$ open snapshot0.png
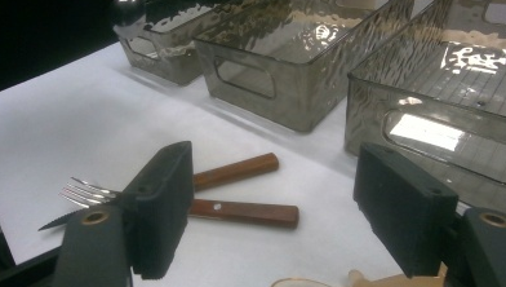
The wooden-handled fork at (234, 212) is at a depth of 21.1 cm.
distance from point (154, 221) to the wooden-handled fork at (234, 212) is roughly 14.9 cm
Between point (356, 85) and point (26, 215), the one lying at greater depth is point (26, 215).
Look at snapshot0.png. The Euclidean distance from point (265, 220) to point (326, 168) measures 7.5 cm.
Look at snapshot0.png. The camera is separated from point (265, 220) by 20.5 cm.
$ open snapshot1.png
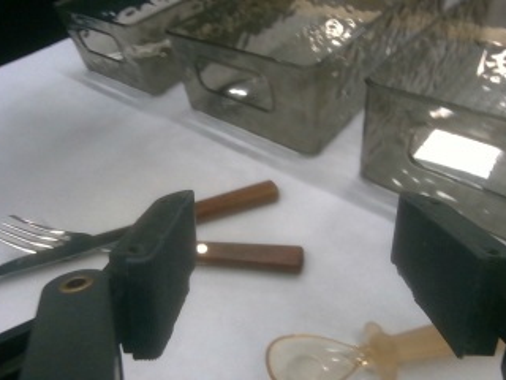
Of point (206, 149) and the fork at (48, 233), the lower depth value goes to the fork at (48, 233).
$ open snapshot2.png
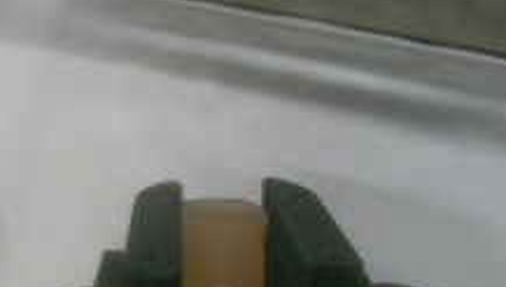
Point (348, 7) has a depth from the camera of 13.0 cm.
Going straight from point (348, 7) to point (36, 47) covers 8.7 cm.
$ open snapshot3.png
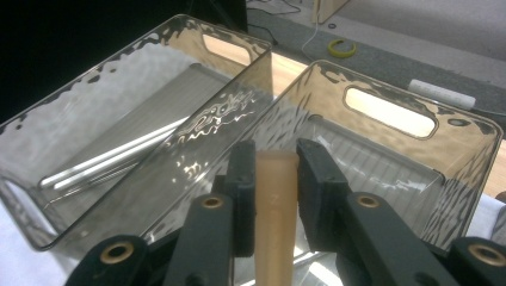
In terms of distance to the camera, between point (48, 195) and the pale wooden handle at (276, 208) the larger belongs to point (48, 195).
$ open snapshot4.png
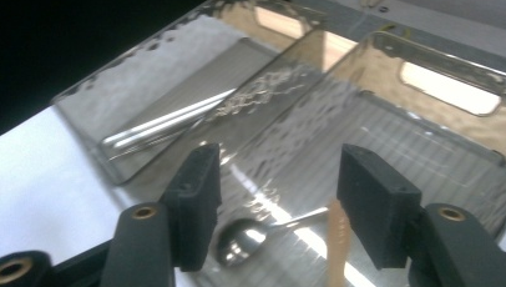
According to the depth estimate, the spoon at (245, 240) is 23.3 cm from the camera.
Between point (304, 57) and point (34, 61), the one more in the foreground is point (304, 57).
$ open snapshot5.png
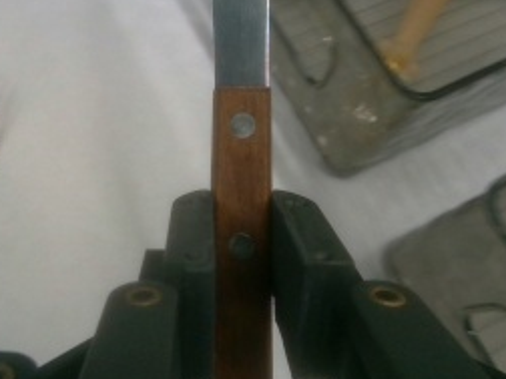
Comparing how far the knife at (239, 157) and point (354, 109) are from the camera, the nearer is the knife at (239, 157).
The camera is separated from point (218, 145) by 8.5 cm.
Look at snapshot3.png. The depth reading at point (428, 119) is 22.1 cm.
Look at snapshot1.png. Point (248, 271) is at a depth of 20.7 cm.
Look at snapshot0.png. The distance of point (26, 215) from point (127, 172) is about 9.3 cm.
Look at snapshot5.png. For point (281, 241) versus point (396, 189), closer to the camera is point (281, 241).
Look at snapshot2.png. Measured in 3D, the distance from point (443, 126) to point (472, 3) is 2.7 cm.
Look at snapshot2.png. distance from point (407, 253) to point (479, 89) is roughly 4.4 cm
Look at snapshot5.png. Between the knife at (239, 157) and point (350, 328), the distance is 3.7 cm.
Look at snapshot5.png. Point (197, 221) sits 8.1 cm from the camera.
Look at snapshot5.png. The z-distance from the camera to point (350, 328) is 6.7 cm.
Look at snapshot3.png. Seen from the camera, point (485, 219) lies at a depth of 22.1 cm.
